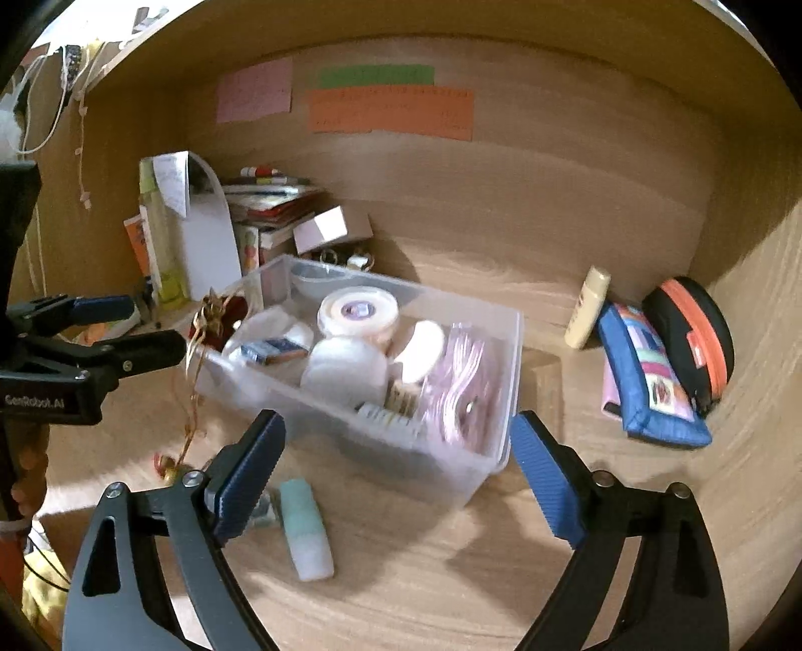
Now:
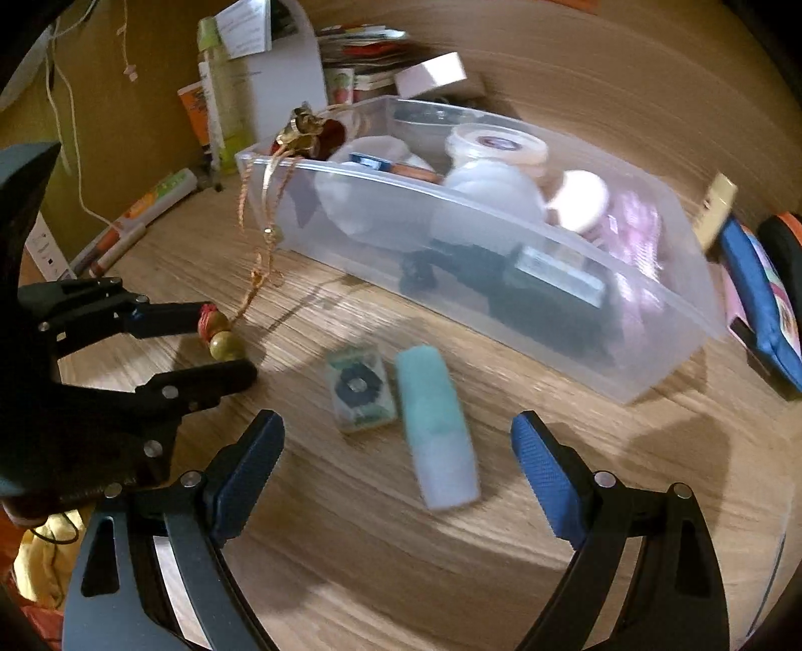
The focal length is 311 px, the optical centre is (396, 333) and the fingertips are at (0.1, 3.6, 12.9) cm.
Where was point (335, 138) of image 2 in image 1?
[236, 314]
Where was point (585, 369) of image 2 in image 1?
[417, 488]
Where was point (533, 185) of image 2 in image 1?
[375, 353]
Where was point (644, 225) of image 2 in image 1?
[464, 371]
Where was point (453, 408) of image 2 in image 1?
[316, 519]
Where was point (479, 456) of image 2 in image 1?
[334, 548]
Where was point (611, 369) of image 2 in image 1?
[436, 489]
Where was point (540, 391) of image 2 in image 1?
[384, 505]
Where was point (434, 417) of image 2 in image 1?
[303, 524]
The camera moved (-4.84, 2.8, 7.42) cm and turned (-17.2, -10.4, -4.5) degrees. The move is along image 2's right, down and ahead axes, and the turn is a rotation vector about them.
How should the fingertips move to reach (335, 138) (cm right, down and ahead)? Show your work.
Same point in image 1: (236, 314)
Lens distortion: too large to triangulate
Estimated depth ~ 17.4 cm
Right of the camera ~ -4.0 cm
Down from the camera ~ -12.9 cm
From the fingertips = (right, down, depth) - fingertips = (-4.0, -12.9, 17.4) - (0.1, 3.6, 12.9) = (-4.1, -16.5, 4.5) cm
Between the fingers? no
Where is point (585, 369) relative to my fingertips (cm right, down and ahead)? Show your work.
Same point in image 1: (417, 488)
Lens distortion: too large to triangulate
Estimated depth ~ 13.0 cm
Right of the camera ~ 9.2 cm
Down from the camera ~ 1.8 cm
From the fingertips = (right, down, depth) - fingertips = (9.2, 1.8, 13.0) - (0.1, 3.6, 12.9) = (9.1, -1.8, 0.1) cm
Between the fingers? no
